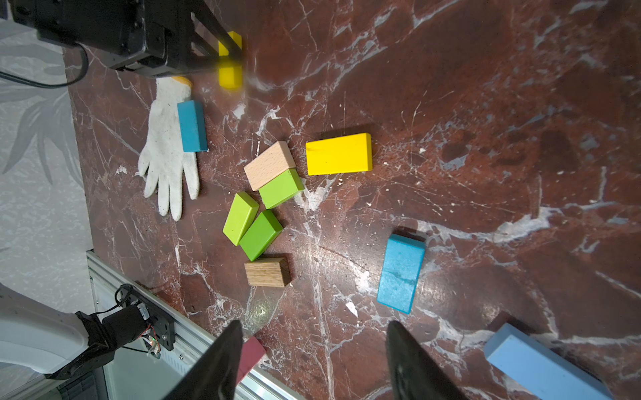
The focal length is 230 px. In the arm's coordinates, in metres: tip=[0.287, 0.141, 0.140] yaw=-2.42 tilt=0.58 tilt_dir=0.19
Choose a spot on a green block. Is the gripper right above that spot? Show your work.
Green block: pixel (265, 228)
Where the gripper would land: (386, 235)
Gap right in the image ≈ -0.133 m
Gap up in the image ≈ -0.010 m, after correcting for the viewing angle (in raw pixels, the point is above the landing spot)
Image right, in the arm's axes = (cos(yaw), sin(yaw)) = (cos(-2.42), sin(-2.42)) = (-0.751, -0.661)
Image up, in the arm's axes = (-sin(yaw), cos(yaw)) = (0.661, -0.751)
Move = gap right × image right + gap up × image up = -0.133 × (-0.751, -0.661) + (-0.010) × (0.661, -0.751) = (0.093, 0.095) m
Target = tip + move = (0.287, 0.141) + (0.093, 0.095) = (0.380, 0.236) m
Distance to move = √(0.093² + 0.095²) = 0.133 m
Lined up (within 0.02 m)? 0.133 ≥ 0.02, so no
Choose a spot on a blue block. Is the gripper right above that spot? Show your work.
Blue block: pixel (406, 250)
Where the gripper would land: (386, 235)
Gap right in the image ≈ 0.019 m
Gap up in the image ≈ -0.005 m
Image right, in the arm's axes = (cos(yaw), sin(yaw)) = (cos(-2.42), sin(-2.42)) = (-0.751, -0.661)
Image up, in the arm's axes = (-sin(yaw), cos(yaw)) = (0.661, -0.751)
Move = gap right × image right + gap up × image up = 0.019 × (-0.751, -0.661) + (-0.005) × (0.661, -0.751) = (-0.018, -0.009) m
Target = tip + move = (0.287, 0.141) + (-0.018, -0.009) = (0.269, 0.132) m
Distance to move = √((-0.018)² + (-0.009)²) = 0.02012 m
Lined up (within 0.02 m)? 0.02012 ≥ 0.02, so no
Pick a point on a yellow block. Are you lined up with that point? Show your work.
Yellow block: pixel (339, 154)
Where the gripper would land: (386, 235)
Gap right in the image ≈ -0.043 m
Gap up in the image ≈ 0.068 m
Image right, in the arm's axes = (cos(yaw), sin(yaw)) = (cos(-2.42), sin(-2.42)) = (-0.751, -0.661)
Image up, in the arm's axes = (-sin(yaw), cos(yaw)) = (0.661, -0.751)
Move = gap right × image right + gap up × image up = -0.043 × (-0.751, -0.661) + 0.068 × (0.661, -0.751) = (0.077, -0.023) m
Target = tip + move = (0.287, 0.141) + (0.077, -0.023) = (0.364, 0.118) m
Distance to move = √(0.077² + (-0.023)²) = 0.080 m
Lined up (within 0.02 m)? 0.080 ≥ 0.02, so no
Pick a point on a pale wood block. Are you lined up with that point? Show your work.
Pale wood block: pixel (274, 160)
Where the gripper would land: (386, 235)
Gap right in the image ≈ -0.117 m
Gap up in the image ≈ 0.063 m
Image right, in the arm's axes = (cos(yaw), sin(yaw)) = (cos(-2.42), sin(-2.42)) = (-0.751, -0.661)
Image up, in the arm's axes = (-sin(yaw), cos(yaw)) = (0.661, -0.751)
Move = gap right × image right + gap up × image up = -0.117 × (-0.751, -0.661) + 0.063 × (0.661, -0.751) = (0.130, 0.030) m
Target = tip + move = (0.287, 0.141) + (0.130, 0.030) = (0.417, 0.171) m
Distance to move = √(0.130² + 0.030²) = 0.133 m
Lined up (within 0.02 m)? 0.133 ≥ 0.02, so no
